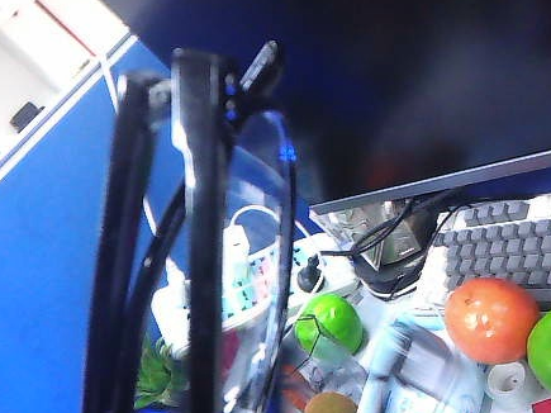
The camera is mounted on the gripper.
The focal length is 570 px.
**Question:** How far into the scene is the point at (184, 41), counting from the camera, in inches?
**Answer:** 20.9 inches.

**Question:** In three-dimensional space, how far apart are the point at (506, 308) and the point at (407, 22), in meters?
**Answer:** 0.253 meters.

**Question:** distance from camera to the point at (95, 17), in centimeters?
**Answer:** 709.8 centimeters.

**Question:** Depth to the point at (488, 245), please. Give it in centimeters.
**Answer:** 60.9 centimeters.

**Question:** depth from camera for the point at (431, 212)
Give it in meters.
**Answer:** 0.705 meters.

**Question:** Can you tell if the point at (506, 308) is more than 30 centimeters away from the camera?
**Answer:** Yes.

